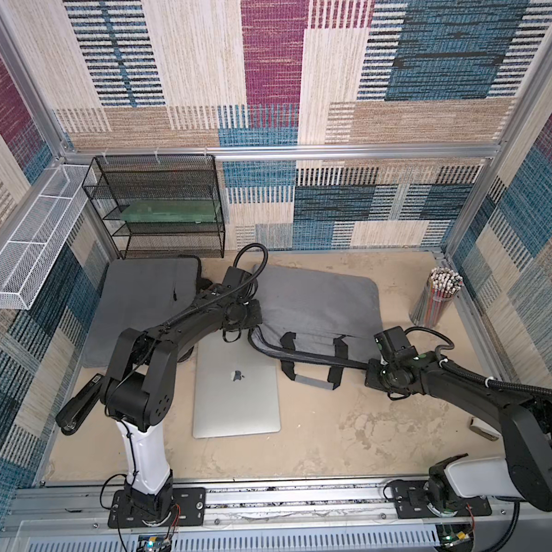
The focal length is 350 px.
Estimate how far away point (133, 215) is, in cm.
94.4
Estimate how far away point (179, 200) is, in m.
1.096
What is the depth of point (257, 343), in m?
0.939
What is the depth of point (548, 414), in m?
0.482
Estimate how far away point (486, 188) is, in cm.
104.5
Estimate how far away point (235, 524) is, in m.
0.736
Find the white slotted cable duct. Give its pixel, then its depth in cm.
(383, 538), 71.9 cm
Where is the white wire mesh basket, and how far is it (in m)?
(12, 277), 0.719 m
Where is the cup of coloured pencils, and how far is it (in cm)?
(443, 285), 90.2 cm
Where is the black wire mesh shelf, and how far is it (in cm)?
(152, 207), 99.7 cm
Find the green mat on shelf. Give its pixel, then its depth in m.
(136, 210), 1.007 m
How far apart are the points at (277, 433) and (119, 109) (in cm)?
88.9
